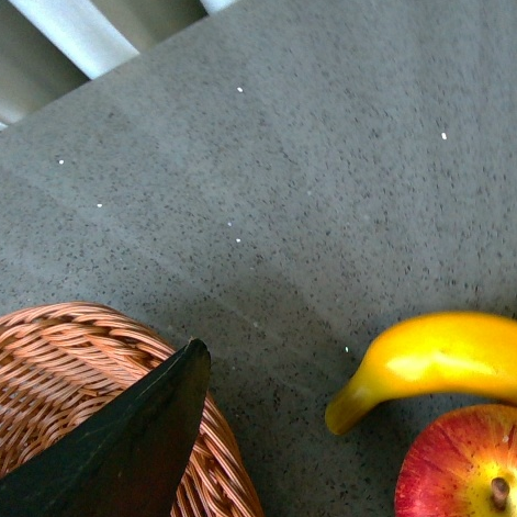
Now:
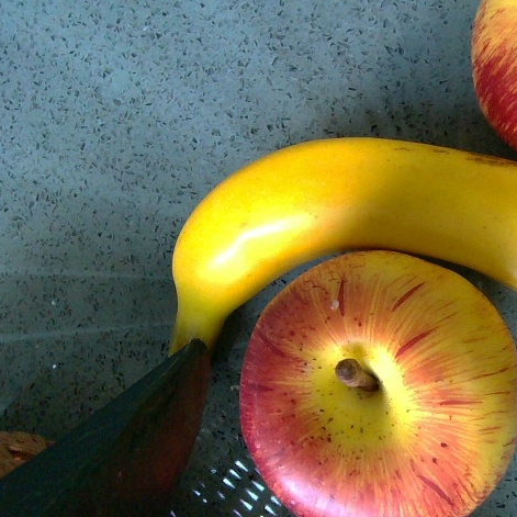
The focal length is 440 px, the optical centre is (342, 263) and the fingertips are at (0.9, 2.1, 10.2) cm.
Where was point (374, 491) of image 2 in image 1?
out of view
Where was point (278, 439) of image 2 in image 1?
[436, 506]
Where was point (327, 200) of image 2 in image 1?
[510, 364]
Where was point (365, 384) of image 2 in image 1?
[504, 502]
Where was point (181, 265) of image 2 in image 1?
[379, 351]
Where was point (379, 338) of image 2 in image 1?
out of view
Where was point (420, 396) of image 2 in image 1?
out of view
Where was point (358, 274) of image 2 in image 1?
out of view
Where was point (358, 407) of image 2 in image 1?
[489, 515]
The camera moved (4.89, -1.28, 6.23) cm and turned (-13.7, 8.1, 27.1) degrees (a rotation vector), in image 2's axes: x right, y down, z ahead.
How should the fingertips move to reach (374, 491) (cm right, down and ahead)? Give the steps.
In image 1: out of view, so can't triangulate
Depth by eye ~ 9.1 cm
Right of the camera = (x - centre x) * depth / focal length = (374 - 342) * 9.1 / 440 = 0.7 cm
Down from the camera = (y - centre y) * depth / focal length = (491 - 263) * 9.1 / 440 = 4.7 cm
From the fingertips = (right, down, depth) - fingertips = (0.7, 4.7, 9.1) - (0.9, 2.1, 10.2) = (-0.2, 2.6, -1.1) cm
Would closing now pinch that exact spot? maybe
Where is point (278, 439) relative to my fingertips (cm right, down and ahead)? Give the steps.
In image 1: (436, 506)
Lens distortion: small
With the camera's turn undone = (436, 506) rotated by (13.7, -8.1, -27.1) degrees = (435, 334)
Parallax in x = 435 - 278 = 157 px
Pixels from centre = 435 - 342 = 93 px
Depth = (focal length * move right - pixels from centre * move ahead) / parallax = (440 * 4.89 - 93 * 6.23) / 157 = (2151.6 - 579.39) / 157 = 1572.21 / 157 = 10.0 cm
Right of the camera = (x - centre x) * depth / focal length = (278 - 342) * 10.0 / 440 = -1.5 cm
Down from the camera = (y - centre y) * depth / focal length = (439 - 263) * 10.0 / 440 = 4.0 cm
From the fingertips = (right, down, depth) - fingertips = (-1.5, 4.0, 10.0) - (0.9, 2.1, 10.2) = (-2.4, 1.9, -0.2) cm
Would closing now pinch that exact spot? maybe
